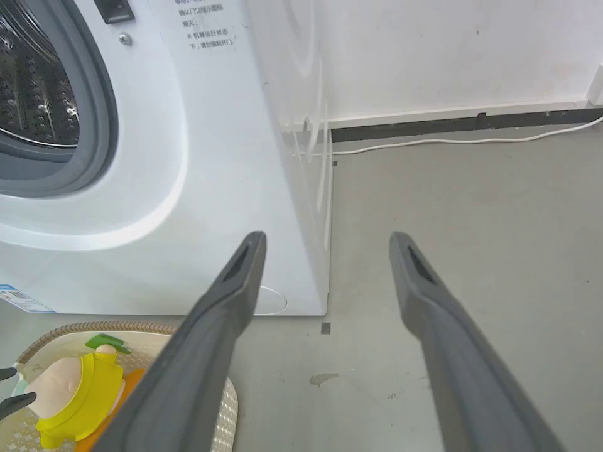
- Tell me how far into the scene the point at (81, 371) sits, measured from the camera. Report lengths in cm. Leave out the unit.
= 41.9
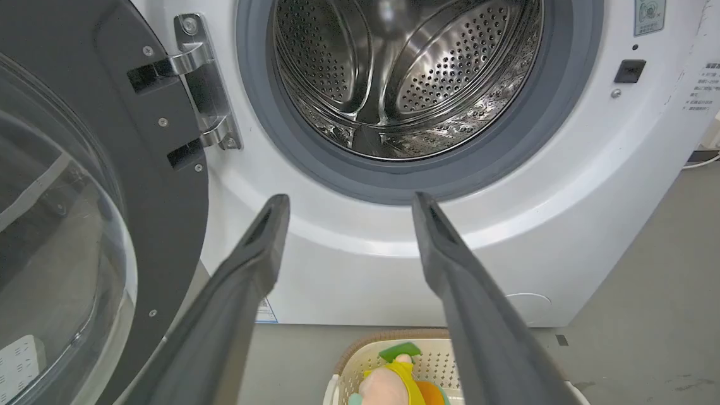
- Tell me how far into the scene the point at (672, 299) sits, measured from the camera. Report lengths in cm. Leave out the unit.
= 61.3
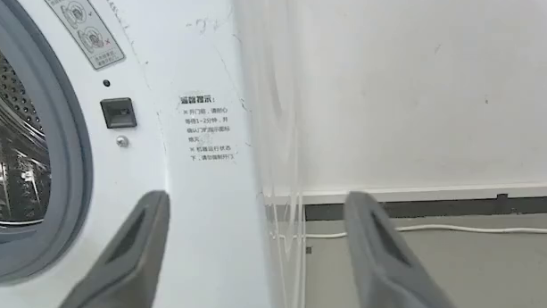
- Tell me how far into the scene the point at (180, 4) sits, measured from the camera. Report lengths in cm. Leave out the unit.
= 25.3
